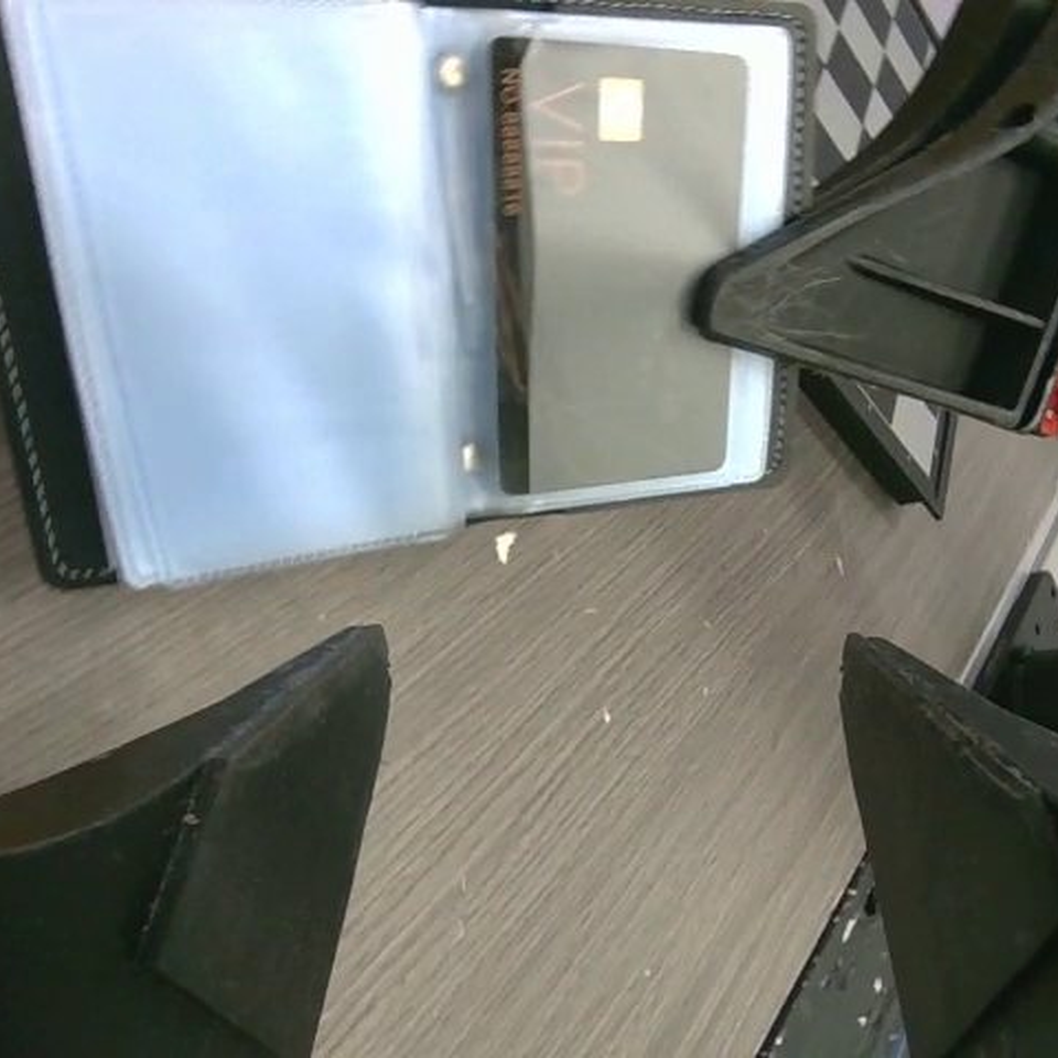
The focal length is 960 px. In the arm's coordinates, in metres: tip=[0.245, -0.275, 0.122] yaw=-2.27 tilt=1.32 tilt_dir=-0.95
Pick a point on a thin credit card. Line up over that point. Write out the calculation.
Thin credit card: pixel (618, 115)
Where the gripper would land: (285, 721)
Error right in the image ≈ -0.005 m (as if seen from straight overhead; perspective puts the point's pixel right of the landing spot)
Error up in the image ≈ 0.098 m
Image right, in the arm's axes = (cos(yaw), sin(yaw)) = (cos(-2.27), sin(-2.27)) = (-0.644, -0.765)
Image up, in the arm's axes = (-sin(yaw), cos(yaw)) = (0.765, -0.644)
Move = error right × image right + error up × image up = -0.005 × (-0.644, -0.765) + 0.098 × (0.765, -0.644) = (0.078, -0.059) m
Target = tip + move = (0.245, -0.275) + (0.078, -0.059) = (0.323, -0.334) m
Distance to move = √(0.078² + (-0.059)²) = 0.098 m
Lined up to begin with (within 0.02 m)? 0.098 ≥ 0.02, so no
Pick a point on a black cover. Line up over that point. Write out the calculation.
Black cover: pixel (47, 457)
Where the gripper would land: (285, 721)
Error right in the image ≈ -0.068 m
Error up in the image ≈ 0.031 m
Image right, in the arm's axes = (cos(yaw), sin(yaw)) = (cos(-2.27), sin(-2.27)) = (-0.644, -0.765)
Image up, in the arm's axes = (-sin(yaw), cos(yaw)) = (0.765, -0.644)
Move = error right × image right + error up × image up = -0.068 × (-0.644, -0.765) + 0.031 × (0.765, -0.644) = (0.068, 0.032) m
Target = tip + move = (0.245, -0.275) + (0.068, 0.032) = (0.313, -0.243) m
Distance to move = √(0.068² + 0.032²) = 0.075 m
Lined up to begin with (within 0.02 m)? 0.075 ≥ 0.02, so no
